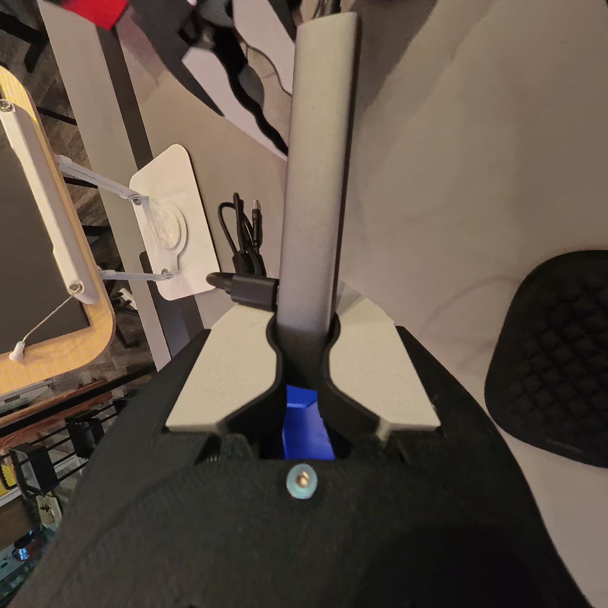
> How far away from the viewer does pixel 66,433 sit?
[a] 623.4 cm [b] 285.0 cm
[b] 285.0 cm
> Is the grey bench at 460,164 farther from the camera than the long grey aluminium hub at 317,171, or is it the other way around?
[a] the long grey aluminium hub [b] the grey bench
[b] the grey bench
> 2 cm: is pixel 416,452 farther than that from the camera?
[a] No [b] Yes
[b] Yes
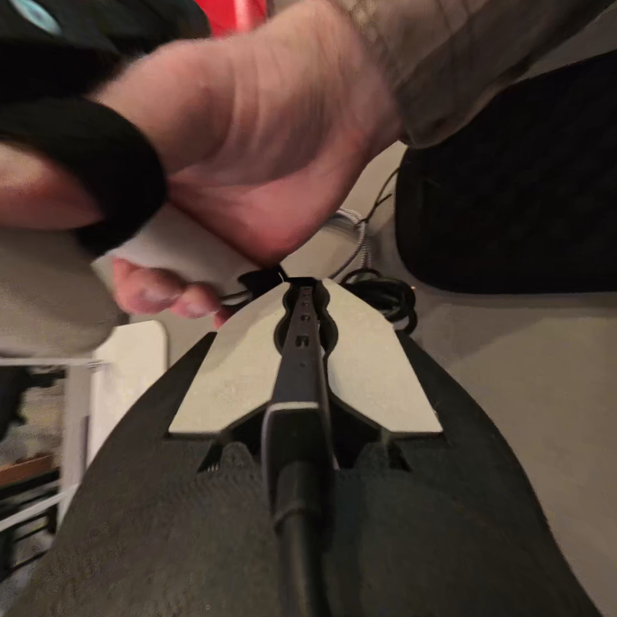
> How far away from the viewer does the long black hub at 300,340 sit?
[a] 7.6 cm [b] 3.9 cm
[a] 7.6 cm
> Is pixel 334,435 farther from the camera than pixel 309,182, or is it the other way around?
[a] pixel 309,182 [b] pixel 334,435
[a] pixel 309,182
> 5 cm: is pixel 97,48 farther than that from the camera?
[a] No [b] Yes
[b] Yes
